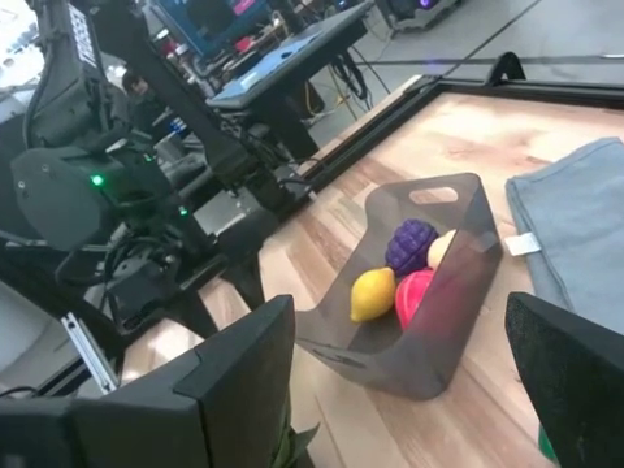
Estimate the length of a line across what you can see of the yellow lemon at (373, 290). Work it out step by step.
Actual size ≈ 4.7 cm
Edge pixels: (373, 269), (373, 317)
Apparent size = 317 - 269 = 48 px
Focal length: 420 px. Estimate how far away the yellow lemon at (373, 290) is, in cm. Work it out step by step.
Distance = focal length · actual size / apparent size = 420 · 4.7 / 48 = 41.1 cm
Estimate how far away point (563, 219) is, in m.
0.381
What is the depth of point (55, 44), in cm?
38.0
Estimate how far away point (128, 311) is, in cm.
39.3
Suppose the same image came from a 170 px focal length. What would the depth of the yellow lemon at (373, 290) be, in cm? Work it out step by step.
Distance = focal length · actual size / apparent size = 170 · 4.7 / 48 = 16.6 cm
